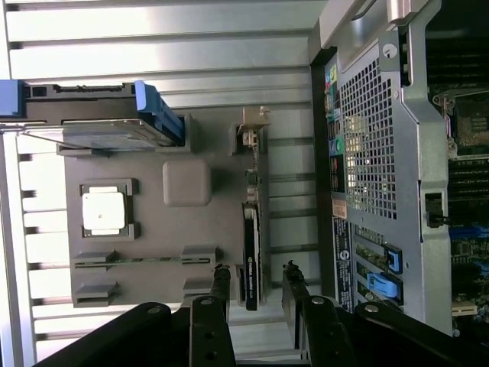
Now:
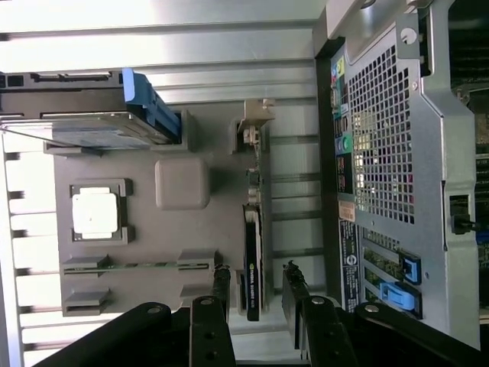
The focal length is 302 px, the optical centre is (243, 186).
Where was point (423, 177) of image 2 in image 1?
[403, 176]
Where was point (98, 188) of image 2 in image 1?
[106, 187]
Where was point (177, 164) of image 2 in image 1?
[183, 166]
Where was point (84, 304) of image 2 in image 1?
[93, 296]
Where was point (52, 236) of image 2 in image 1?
[62, 233]
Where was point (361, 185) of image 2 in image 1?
[351, 184]
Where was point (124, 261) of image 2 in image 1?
[130, 256]
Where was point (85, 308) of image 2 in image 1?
[95, 300]
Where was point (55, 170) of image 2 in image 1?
[66, 170]
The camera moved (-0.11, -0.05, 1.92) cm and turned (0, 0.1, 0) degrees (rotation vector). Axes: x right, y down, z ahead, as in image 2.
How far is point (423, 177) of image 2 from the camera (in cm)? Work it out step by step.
Same point in image 1: (403, 176)
Lens distortion: small
Without the rotation = (403, 176) rotated by (0, -0.1, 0) degrees = (402, 176)
Disparity in x = 402 − 423 = -21 px
Pixels from centre = 402 − 243 = 159 px
Depth = (focal length × move right − pixels from centre × move ahead) / disparity = (302 × (-0.11) − 159 × 1.92) / (-21) = (-33.22 − 305.28) / (-21) = -338.5 / (-21) = 16.1 cm
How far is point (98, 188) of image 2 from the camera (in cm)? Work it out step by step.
Same point in image 1: (106, 187)
Lens distortion: small
Without the rotation = (106, 187) rotated by (0, -0.1, 0) degrees = (105, 187)
Disparity in x = 105 − 98 = 7 px, too small to triangulate
Depth by eye ≈ 28.9 cm
